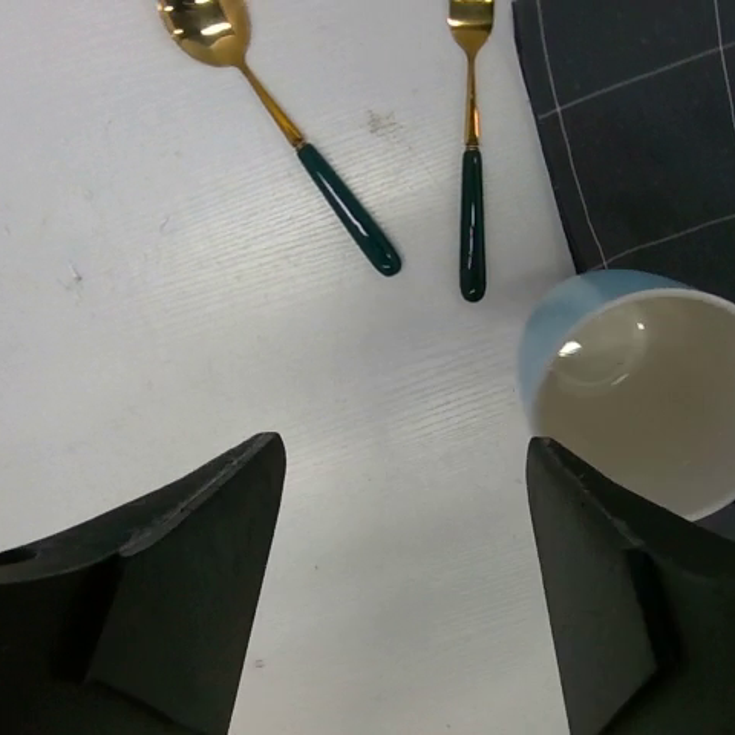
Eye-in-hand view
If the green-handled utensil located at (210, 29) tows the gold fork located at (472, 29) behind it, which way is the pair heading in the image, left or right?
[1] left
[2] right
1
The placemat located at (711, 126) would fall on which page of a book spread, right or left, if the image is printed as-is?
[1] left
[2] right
2
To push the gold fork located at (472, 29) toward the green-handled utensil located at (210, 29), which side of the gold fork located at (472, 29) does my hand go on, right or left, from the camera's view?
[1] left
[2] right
2
